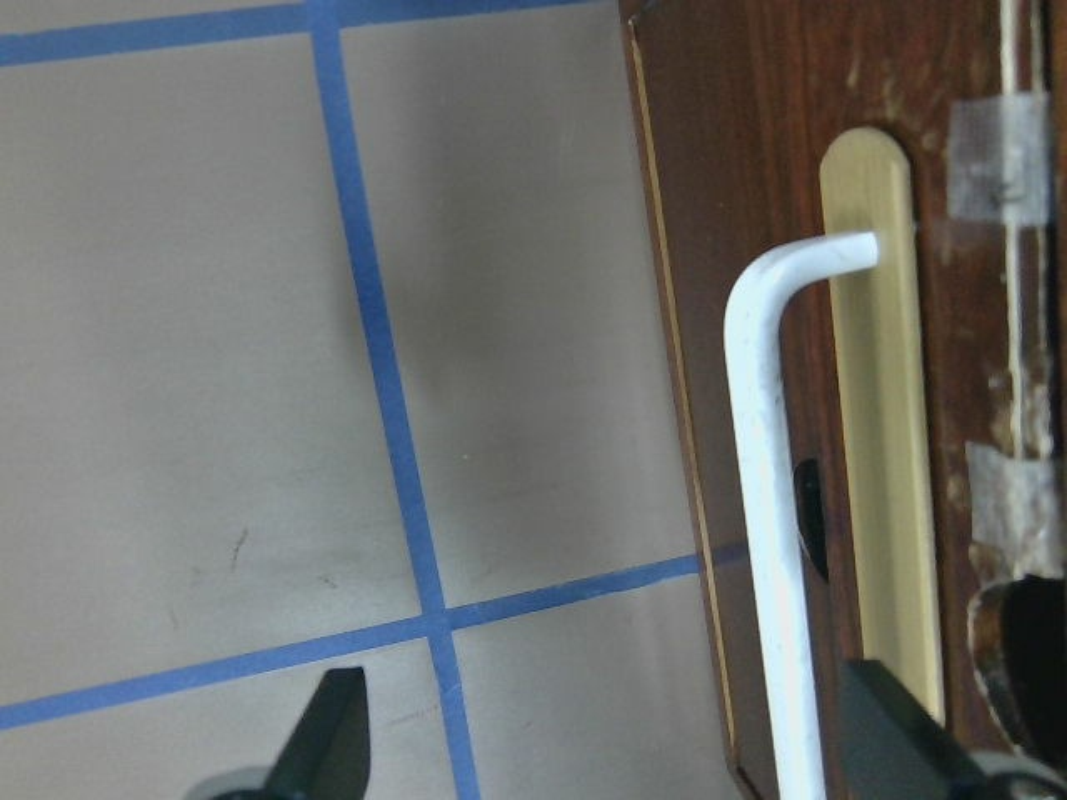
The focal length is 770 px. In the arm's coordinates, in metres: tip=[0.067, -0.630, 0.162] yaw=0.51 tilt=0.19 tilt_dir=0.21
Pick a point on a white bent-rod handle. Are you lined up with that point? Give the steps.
White bent-rod handle: at (759, 502)
Going straight down, the gripper lands at: (496, 476)
Gap right in the picture ≈ 0.040 m
Gap up in the picture ≈ 0.033 m (measured in the arm's xy plane; from this camera angle, the point appears below the landing spot)
Picture right, in the arm's axes = (cos(yaw), sin(yaw)) = (cos(0.51), sin(0.51)) = (0.873, 0.488)
Picture up, in the arm's axes = (-sin(yaw), cos(yaw)) = (-0.488, 0.873)
Move = gap right * picture right + gap up * picture up = 0.040 * (0.873, 0.488) + 0.033 * (-0.488, 0.873) = (0.019, 0.048) m
Goal = tip + move = (0.067, -0.630) + (0.019, 0.048) = (0.086, -0.582) m
Distance to move = sqrt(0.019^2 + 0.048^2) = 0.052 m
Lined up (within 0.02 m)? 0.052 >= 0.02, so no
